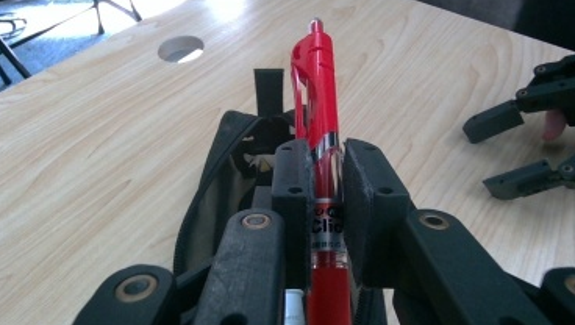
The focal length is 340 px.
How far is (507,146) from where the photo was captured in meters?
0.273

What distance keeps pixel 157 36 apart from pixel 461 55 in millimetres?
336

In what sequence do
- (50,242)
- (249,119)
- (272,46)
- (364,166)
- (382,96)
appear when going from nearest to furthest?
(364,166)
(249,119)
(50,242)
(382,96)
(272,46)

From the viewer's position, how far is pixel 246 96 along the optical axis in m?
0.320

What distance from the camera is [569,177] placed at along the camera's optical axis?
200mm

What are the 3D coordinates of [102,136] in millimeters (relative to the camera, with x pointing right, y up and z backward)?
(-160, 22, -294)

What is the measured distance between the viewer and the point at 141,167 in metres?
0.271

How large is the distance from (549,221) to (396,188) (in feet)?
0.733

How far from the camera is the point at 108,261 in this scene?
224mm

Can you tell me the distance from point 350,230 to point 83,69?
0.368 meters

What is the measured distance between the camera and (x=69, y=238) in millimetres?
236

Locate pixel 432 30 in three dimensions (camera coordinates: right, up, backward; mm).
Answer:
(165, 151, -381)

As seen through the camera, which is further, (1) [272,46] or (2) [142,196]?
(1) [272,46]

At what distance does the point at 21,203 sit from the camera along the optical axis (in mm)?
254

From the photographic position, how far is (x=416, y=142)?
0.278 meters

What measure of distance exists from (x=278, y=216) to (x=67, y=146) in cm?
28.4

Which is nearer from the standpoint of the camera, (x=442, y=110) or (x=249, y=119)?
(x=249, y=119)
